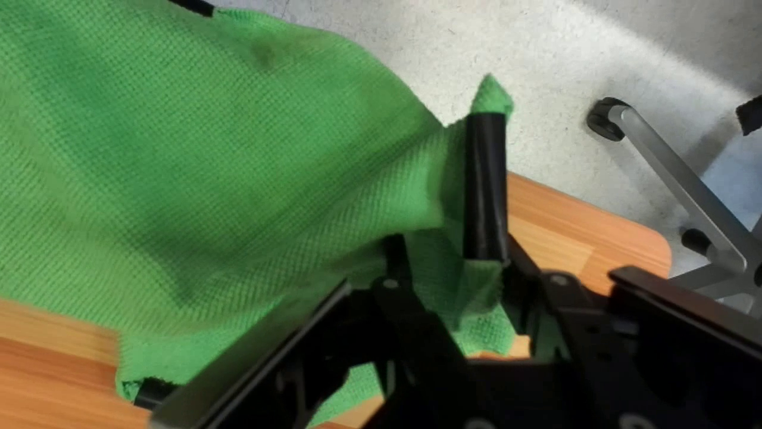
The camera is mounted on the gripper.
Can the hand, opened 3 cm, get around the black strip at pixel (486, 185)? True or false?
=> True
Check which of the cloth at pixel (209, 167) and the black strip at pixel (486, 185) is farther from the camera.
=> The cloth
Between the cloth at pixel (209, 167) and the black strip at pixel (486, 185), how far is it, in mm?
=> 97 mm
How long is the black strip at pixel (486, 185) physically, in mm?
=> 46 mm
